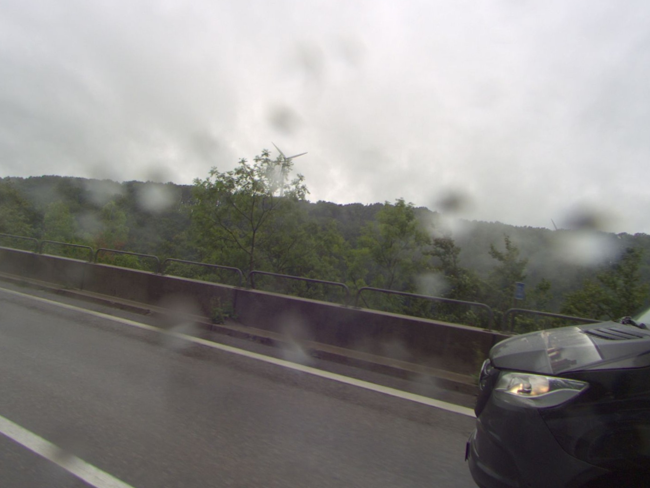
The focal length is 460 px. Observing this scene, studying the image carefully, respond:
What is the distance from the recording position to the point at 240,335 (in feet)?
27.5

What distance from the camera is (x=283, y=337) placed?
8576mm

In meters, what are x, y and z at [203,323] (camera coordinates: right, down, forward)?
(-2.39, 1.50, 8.90)

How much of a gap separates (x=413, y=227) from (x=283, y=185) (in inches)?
213

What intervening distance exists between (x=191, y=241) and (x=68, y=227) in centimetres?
1363

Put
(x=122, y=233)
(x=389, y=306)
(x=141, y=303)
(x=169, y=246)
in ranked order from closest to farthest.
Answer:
1. (x=141, y=303)
2. (x=389, y=306)
3. (x=169, y=246)
4. (x=122, y=233)

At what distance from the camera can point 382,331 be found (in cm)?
791

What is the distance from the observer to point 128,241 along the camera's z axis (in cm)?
2965

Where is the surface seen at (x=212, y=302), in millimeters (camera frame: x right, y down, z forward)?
(-2288, 1151, 9187)

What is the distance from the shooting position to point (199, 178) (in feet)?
55.0

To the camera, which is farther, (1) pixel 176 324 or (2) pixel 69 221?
(2) pixel 69 221

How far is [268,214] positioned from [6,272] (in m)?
8.30

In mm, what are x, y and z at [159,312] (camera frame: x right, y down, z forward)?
(-3494, 1386, 9477)

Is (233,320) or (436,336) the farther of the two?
(233,320)

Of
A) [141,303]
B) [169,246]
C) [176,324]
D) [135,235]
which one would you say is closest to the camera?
[176,324]

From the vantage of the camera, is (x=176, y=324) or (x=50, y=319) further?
(x=176, y=324)

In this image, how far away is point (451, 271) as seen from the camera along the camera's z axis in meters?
13.7

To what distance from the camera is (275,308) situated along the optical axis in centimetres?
895

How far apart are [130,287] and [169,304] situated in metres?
1.41

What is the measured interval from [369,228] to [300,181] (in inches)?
156

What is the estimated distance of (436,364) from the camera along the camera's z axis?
7.45m

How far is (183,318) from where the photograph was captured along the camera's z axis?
30.2ft

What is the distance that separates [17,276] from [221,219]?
21.5 ft
